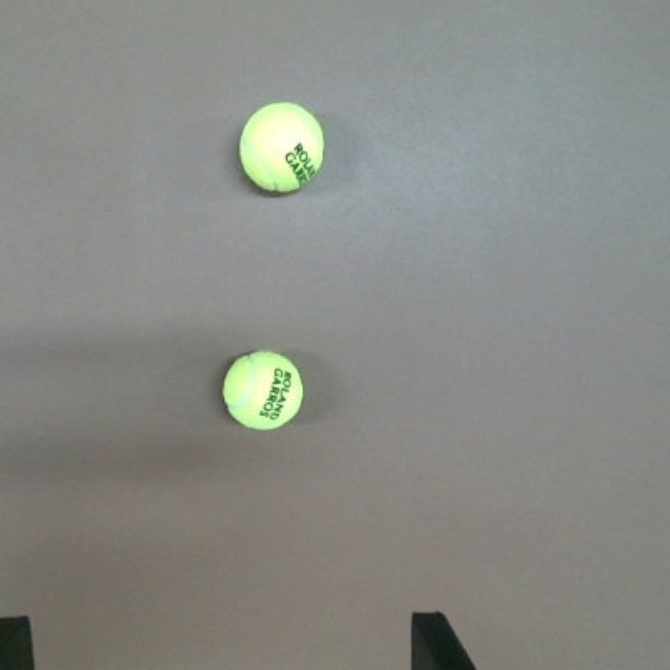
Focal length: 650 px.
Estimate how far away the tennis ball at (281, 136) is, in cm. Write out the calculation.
True size ≈ 6.8 cm
Opposite edges: (281, 102), (281, 192)
Apparent size = 192 - 102 = 90 px
Depth = focal length × true size / apparent size = 650 × 6.8 / 90 = 49.1 cm
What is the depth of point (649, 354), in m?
0.582
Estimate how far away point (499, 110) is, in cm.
54.0
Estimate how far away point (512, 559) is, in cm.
63.0
